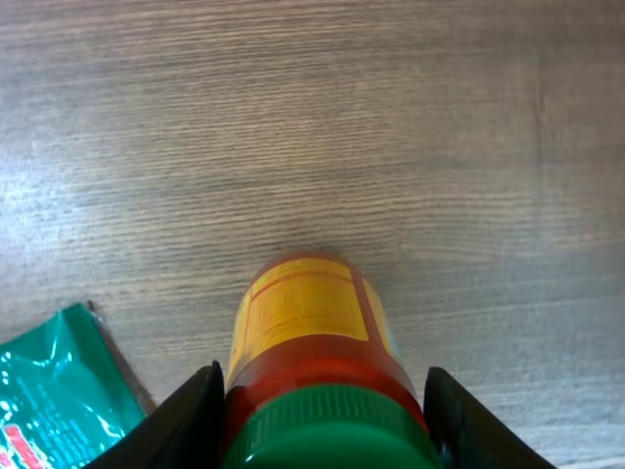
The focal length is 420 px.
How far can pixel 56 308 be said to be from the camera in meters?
0.212

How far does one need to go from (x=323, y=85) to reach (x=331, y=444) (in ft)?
0.581

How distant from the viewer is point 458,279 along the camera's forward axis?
21.8 centimetres

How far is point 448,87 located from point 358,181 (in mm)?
66

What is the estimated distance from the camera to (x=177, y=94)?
0.678 ft

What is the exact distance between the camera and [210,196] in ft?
0.691

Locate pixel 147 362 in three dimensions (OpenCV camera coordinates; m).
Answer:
(-0.083, 0.065, 0.215)

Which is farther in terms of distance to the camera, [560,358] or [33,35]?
[560,358]

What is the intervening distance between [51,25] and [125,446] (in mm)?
215

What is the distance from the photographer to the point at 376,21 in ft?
0.679

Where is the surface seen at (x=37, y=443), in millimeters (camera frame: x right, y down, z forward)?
(-130, 99, 202)

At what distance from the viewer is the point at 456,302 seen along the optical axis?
0.717ft

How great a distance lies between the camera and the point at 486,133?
21.3 cm

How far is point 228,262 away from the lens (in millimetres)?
213

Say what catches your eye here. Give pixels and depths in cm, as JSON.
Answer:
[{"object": "sriracha bottle", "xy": [307, 325], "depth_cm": 9.9}]

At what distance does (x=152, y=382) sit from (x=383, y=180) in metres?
0.156
